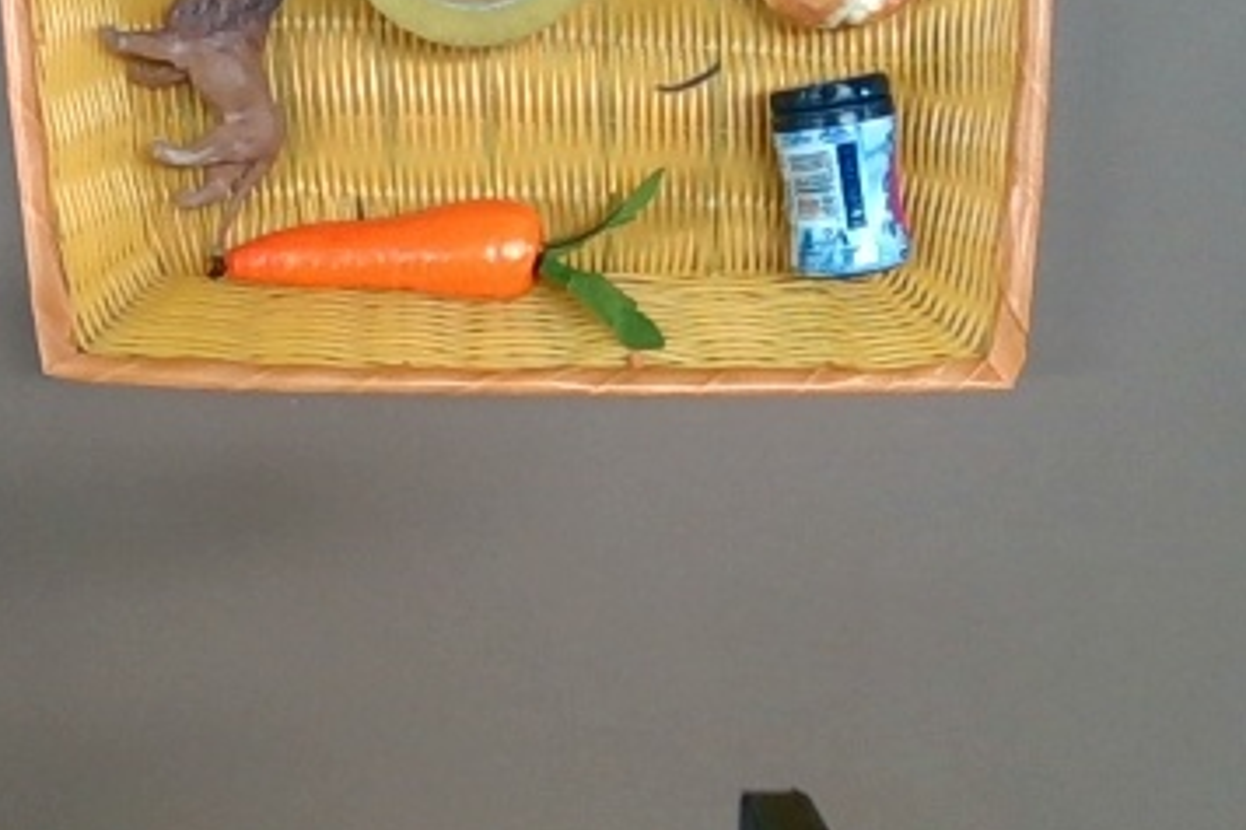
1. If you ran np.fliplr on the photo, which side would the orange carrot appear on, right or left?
right
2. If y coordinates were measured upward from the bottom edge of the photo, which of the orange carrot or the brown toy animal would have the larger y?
the brown toy animal
